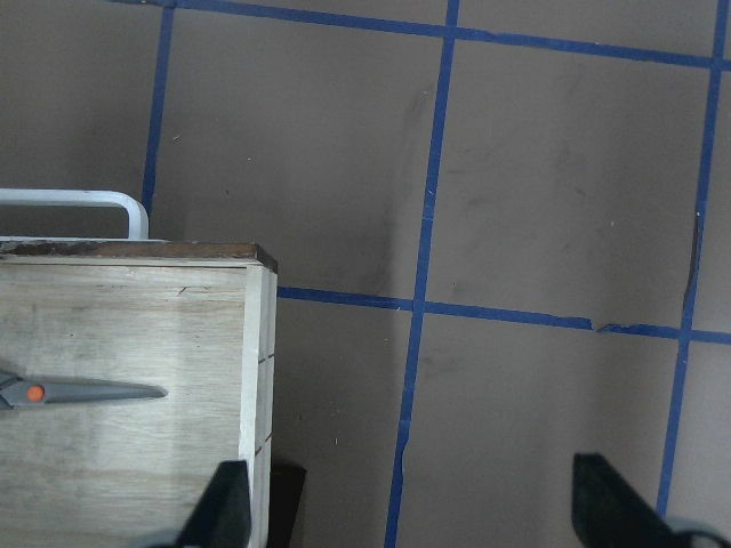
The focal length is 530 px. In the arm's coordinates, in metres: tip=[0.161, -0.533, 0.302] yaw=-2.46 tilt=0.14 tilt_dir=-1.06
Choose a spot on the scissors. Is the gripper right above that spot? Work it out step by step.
Scissors: at (21, 393)
Going straight down, the gripper lands at: (377, 352)
Offset right in the picture ≈ -0.233 m
Offset up in the picture ≈ -0.008 m
Picture right, in the arm's axes = (cos(yaw), sin(yaw)) = (cos(-2.46), sin(-2.46)) = (-0.777, -0.630)
Picture up, in the arm's axes = (-sin(yaw), cos(yaw)) = (0.630, -0.777)
Move = offset right * picture right + offset up * picture up = -0.233 * (-0.777, -0.630) + (-0.008) * (0.630, -0.777) = (0.176, 0.153) m
New position = tip + move = (0.161, -0.533) + (0.176, 0.153) = (0.337, -0.380) m
Distance to move = sqrt(0.176^2 + 0.153^2) = 0.233 m
Lined up (within 0.02 m)? 0.233 >= 0.02, so no
